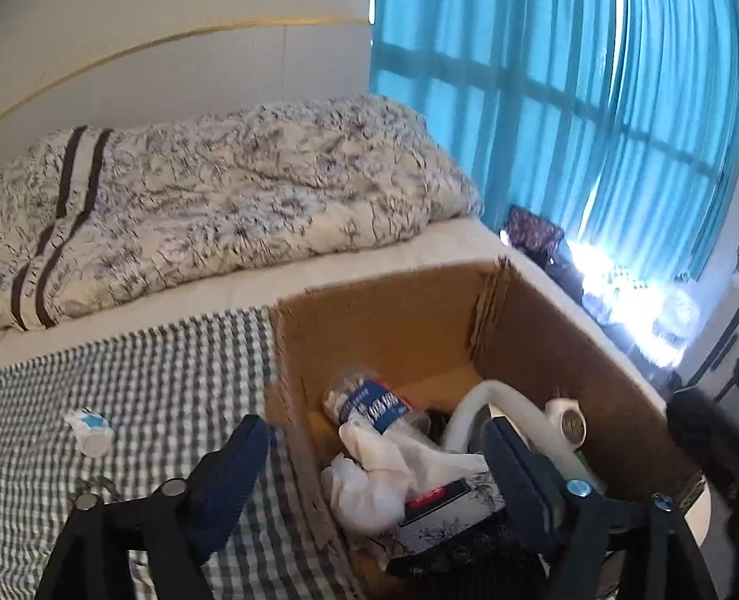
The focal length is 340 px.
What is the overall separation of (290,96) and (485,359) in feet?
3.891

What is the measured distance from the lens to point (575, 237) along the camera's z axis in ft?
6.723

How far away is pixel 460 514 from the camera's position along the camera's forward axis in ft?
0.552

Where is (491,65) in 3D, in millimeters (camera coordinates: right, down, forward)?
(562, -1132, 1237)

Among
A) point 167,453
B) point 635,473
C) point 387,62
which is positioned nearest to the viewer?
point 635,473

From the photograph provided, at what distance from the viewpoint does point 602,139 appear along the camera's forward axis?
1598 millimetres

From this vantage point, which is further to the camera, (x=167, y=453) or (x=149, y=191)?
(x=149, y=191)

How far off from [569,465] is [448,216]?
1.964 feet

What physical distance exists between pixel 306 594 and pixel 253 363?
27.7 cm

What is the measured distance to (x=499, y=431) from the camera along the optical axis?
93mm

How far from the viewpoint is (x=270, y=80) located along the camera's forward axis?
101.9 centimetres

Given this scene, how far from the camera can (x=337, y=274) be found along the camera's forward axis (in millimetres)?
559

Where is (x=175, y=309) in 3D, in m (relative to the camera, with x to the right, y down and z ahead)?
(-0.317, 0.010, 0.487)

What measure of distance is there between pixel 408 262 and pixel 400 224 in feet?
0.249

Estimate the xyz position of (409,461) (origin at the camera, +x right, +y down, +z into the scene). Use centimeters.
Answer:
(2.6, 10.5, 20.1)

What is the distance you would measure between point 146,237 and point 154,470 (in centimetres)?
44.4

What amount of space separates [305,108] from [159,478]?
2.852 ft

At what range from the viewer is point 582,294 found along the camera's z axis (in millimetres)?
1566

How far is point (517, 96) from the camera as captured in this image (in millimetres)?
1394

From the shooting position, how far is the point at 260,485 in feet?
0.901

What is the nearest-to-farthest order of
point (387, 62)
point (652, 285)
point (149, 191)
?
1. point (149, 191)
2. point (387, 62)
3. point (652, 285)

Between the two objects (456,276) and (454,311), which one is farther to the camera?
(454,311)
